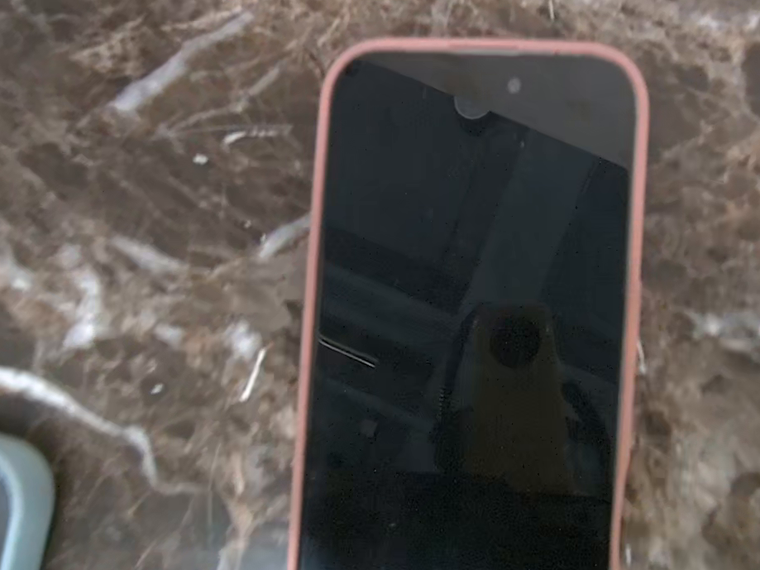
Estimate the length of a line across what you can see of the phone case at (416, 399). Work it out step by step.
Actual size: about 8.0 cm
Edge pixels: (299, 392), (632, 413)
Size in the image = sqrt((632 - 299)^2 + (413 - 392)^2) = 334 px
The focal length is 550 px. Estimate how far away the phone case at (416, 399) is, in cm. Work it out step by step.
Distance from the camera = focal length * actual size / size in the image = 550 * 8.0 / 334 = 13.2 cm
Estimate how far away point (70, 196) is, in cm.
14.4
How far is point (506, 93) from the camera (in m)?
0.13
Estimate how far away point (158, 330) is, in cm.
14.0
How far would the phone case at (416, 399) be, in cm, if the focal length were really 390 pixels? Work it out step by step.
Distance from the camera = focal length * actual size / size in the image = 390 * 8.0 / 334 = 9.3 cm
